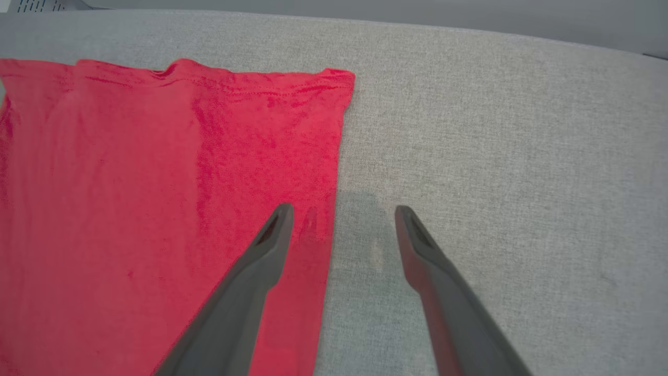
Depth to the spot at pixel (364, 73), please. The estimated depth of the spot at pixel (364, 73) from the camera is 19 cm.
Tell me the distance between the spot at pixel (591, 156) and the spot at pixel (534, 167). The distance separating the spot at pixel (591, 156) and the spot at pixel (534, 167) is roughly 4 cm.
How far from the spot at pixel (527, 288) is the spot at pixel (155, 340)? The Euclidean distance from the spot at pixel (155, 340) to the spot at pixel (527, 288) measures 26 cm.
